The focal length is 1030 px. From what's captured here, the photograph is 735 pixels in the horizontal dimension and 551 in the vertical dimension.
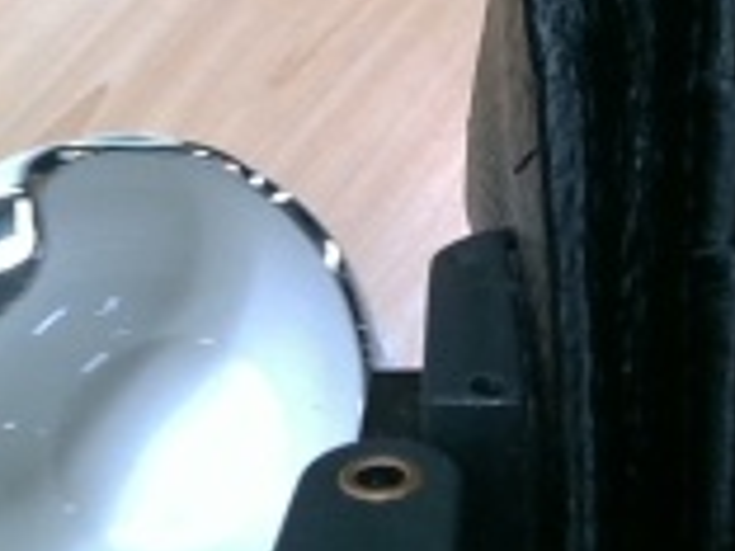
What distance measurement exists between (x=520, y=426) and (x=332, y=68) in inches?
12.90

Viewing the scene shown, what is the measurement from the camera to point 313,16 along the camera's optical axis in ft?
1.322

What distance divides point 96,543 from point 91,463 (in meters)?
0.024

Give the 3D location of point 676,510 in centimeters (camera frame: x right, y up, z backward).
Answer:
(2.3, -1.8, -7.5)

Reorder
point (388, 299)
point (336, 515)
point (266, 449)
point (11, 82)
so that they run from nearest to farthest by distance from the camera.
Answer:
point (336, 515)
point (266, 449)
point (388, 299)
point (11, 82)

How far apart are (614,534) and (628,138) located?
31 millimetres

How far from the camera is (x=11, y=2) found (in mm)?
413

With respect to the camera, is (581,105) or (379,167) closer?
(581,105)

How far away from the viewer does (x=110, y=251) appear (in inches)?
11.63

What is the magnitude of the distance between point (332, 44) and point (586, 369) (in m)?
0.336

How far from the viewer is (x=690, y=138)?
77 millimetres

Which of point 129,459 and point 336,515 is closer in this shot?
point 336,515

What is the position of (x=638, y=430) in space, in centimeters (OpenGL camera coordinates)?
(2.1, -1.2, -7.7)

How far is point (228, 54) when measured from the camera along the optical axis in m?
0.398

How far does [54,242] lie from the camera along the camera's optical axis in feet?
0.896

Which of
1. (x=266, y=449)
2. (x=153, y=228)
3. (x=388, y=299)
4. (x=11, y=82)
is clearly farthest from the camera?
(x=11, y=82)

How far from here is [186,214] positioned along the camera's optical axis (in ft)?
0.968

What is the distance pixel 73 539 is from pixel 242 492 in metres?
0.050

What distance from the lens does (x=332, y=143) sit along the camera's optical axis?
380 mm

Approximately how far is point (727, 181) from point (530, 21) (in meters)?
0.020

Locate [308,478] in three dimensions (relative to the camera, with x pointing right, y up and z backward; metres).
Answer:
(-0.004, -0.015, -0.075)

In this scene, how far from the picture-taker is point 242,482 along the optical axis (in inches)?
12.55

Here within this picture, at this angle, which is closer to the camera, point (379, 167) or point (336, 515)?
point (336, 515)
